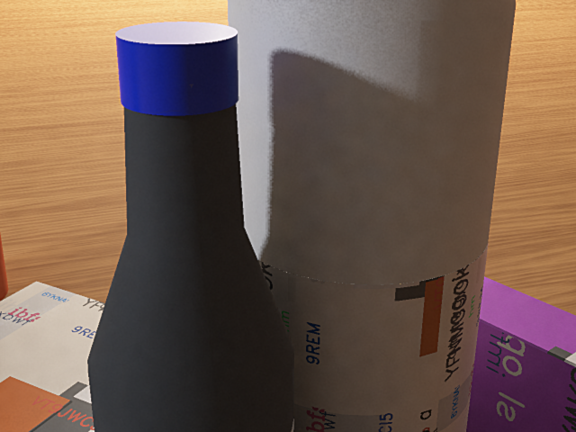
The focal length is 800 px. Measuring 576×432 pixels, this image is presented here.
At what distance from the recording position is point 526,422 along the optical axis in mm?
338

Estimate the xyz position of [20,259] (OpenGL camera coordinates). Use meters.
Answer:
(-0.200, -0.033, -0.598)

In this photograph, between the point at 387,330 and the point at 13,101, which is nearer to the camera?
the point at 387,330

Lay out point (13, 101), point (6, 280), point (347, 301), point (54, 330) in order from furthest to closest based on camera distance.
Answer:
1. point (13, 101)
2. point (6, 280)
3. point (54, 330)
4. point (347, 301)

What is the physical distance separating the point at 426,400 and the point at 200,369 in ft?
0.291

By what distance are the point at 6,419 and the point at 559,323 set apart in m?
0.268

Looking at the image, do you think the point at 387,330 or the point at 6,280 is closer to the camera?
the point at 387,330

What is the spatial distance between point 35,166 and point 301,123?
2.012 ft

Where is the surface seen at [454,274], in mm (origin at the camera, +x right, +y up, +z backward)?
(51, -18, -247)

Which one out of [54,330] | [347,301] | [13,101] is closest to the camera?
[347,301]

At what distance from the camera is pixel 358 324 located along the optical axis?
24.4 cm

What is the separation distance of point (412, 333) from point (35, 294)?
33.6 centimetres

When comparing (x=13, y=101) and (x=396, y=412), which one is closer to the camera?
(x=396, y=412)

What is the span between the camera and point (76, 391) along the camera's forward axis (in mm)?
421

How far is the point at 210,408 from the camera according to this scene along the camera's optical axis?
8.22 inches

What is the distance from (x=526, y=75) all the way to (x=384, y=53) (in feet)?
3.310

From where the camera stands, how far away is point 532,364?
0.327m

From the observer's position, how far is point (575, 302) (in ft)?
1.785

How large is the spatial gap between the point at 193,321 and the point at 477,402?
0.632 feet

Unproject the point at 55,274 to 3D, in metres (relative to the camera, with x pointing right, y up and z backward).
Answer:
(-0.167, -0.042, -0.576)

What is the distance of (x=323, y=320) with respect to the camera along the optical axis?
0.246 m

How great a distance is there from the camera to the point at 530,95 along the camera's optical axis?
1.048 m

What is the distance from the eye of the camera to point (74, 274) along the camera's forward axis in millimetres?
576
